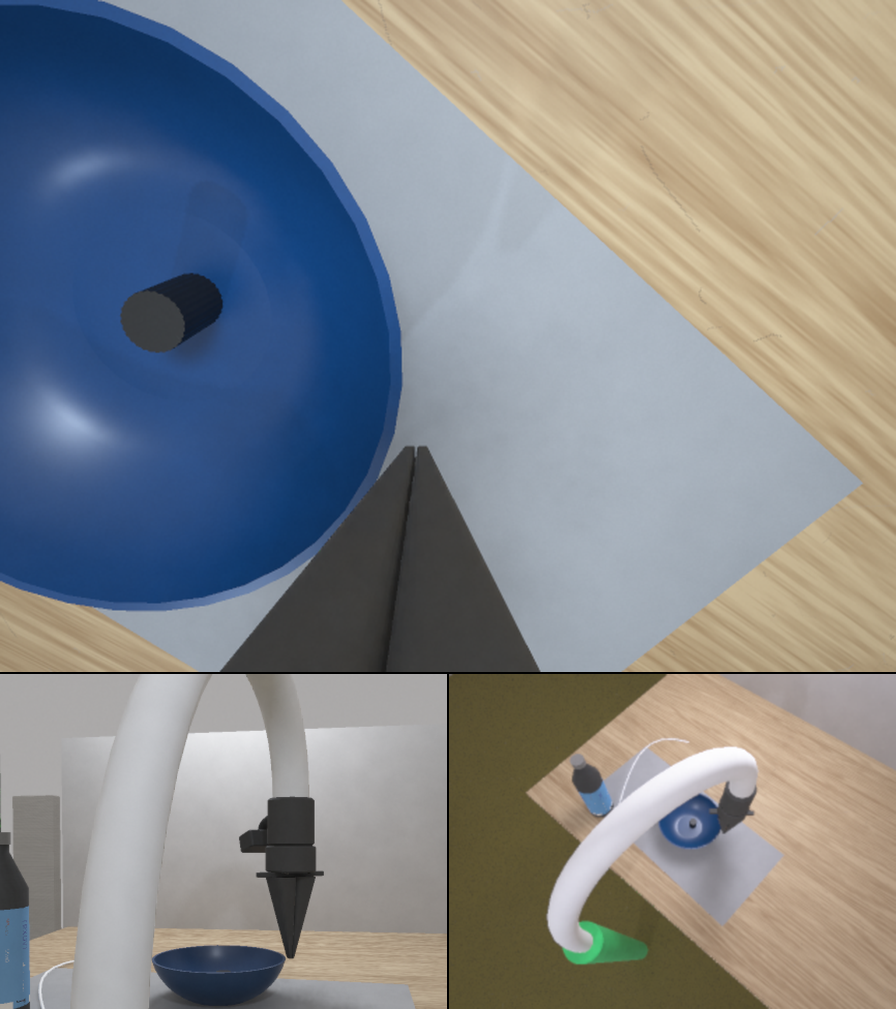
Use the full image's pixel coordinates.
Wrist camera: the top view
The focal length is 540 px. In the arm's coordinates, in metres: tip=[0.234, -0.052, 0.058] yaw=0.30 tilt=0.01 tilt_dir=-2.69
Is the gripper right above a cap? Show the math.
Cap: at (171, 312)
Spot straight below the gripper: (426, 391)
Gap right in the image ≈ -0.069 m
Gap up in the image ≈ 0.037 m
Image right, in the arm's axes = (cos(yaw), sin(yaw)) = (cos(0.30), sin(0.30)) = (0.955, 0.296)
Image up, in the arm's axes = (-sin(yaw), cos(yaw)) = (-0.296, 0.955)
Move = gap right × image right + gap up × image up = -0.069 × (0.955, 0.296) + 0.037 × (-0.296, 0.955) = (-0.077, 0.015) m
Goal = tip + move = (0.234, -0.052) + (-0.077, 0.015) = (0.157, -0.037) m
Length of the move = √((-0.077)² + 0.015²) = 0.078 m
Lined up (within 0.02 m)? 0.078 ≥ 0.02, so no
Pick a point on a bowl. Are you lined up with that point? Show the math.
Bowl: at (210, 415)
Spot straight below the gripper: (426, 391)
Gap right in the image ≈ -0.075 m
Gap up in the image ≈ -0.006 m
Image right, in the arm's axes = (cos(yaw), sin(yaw)) = (cos(0.30), sin(0.30)) = (0.955, 0.296)
Image up, in the arm's axes = (-sin(yaw), cos(yaw)) = (-0.296, 0.955)
Move = gap right × image right + gap up × image up = -0.075 × (0.955, 0.296) + (-0.006) × (-0.296, 0.955) = (-0.070, -0.028) m
Goal = tip + move = (0.234, -0.052) + (-0.070, -0.028) = (0.164, -0.080) m
Length of the move = √((-0.070)² + (-0.028)²) = 0.075 m
Lined up (within 0.02 m)? 0.075 ≥ 0.02, so no
